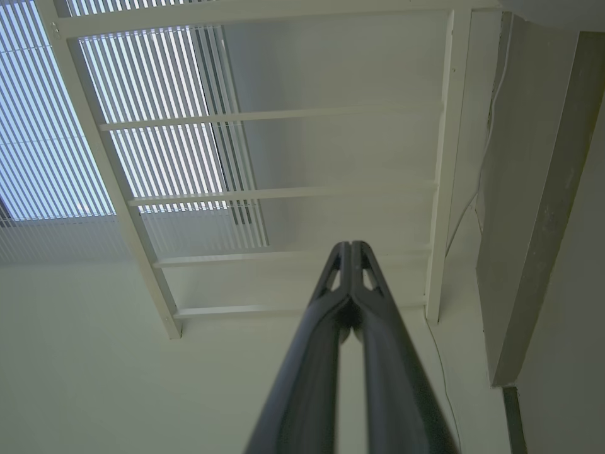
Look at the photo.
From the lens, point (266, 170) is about 1.04 m away.
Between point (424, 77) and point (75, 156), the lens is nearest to point (424, 77).
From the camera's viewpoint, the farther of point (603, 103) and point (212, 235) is point (212, 235).
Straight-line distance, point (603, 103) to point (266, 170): 0.87 m.
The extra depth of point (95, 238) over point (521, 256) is 0.54 m.
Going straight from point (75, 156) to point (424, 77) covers 1.16 m.
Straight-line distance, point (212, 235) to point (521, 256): 0.95 m.
